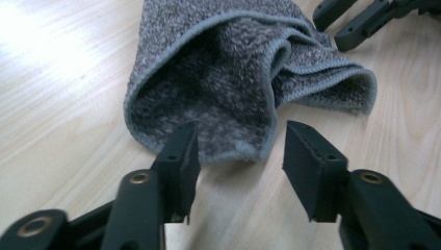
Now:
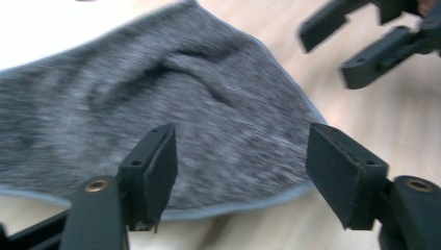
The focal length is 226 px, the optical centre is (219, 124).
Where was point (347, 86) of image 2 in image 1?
moved
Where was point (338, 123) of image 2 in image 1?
hidden
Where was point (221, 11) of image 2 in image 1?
out of view
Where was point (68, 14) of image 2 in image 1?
out of view
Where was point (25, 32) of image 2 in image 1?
out of view
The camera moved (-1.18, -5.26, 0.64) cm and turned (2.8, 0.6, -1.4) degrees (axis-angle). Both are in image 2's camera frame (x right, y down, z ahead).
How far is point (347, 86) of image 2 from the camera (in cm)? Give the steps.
Match in image 1: it moved, so can't triangulate
Depth ≈ 14.8 cm
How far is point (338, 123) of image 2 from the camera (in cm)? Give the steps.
Match in image 1: hidden, so can't triangulate
Depth ≈ 19.2 cm
